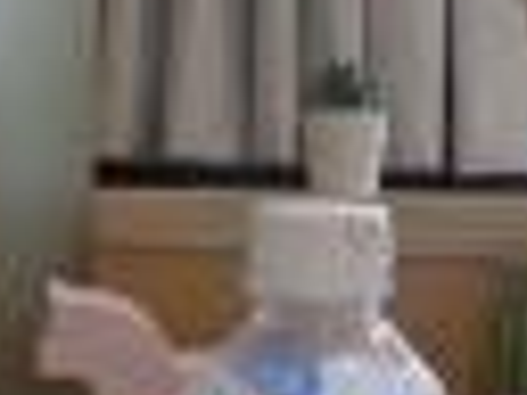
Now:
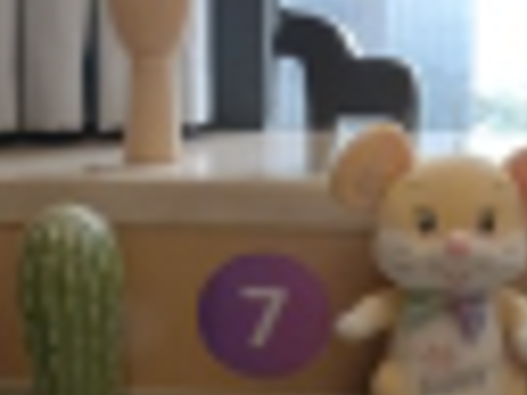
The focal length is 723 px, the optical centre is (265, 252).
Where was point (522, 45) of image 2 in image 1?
out of view
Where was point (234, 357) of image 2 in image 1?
out of view
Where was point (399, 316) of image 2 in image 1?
out of view
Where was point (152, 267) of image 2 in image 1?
out of view
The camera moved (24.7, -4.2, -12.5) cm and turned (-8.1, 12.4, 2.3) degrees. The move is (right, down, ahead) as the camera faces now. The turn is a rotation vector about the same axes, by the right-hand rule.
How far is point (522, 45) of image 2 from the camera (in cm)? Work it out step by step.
Match in image 1: out of view, so can't triangulate
Depth by eye ≈ 117.8 cm
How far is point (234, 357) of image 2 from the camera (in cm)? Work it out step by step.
Match in image 1: out of view, so can't triangulate
Depth by eye ≈ 65.1 cm
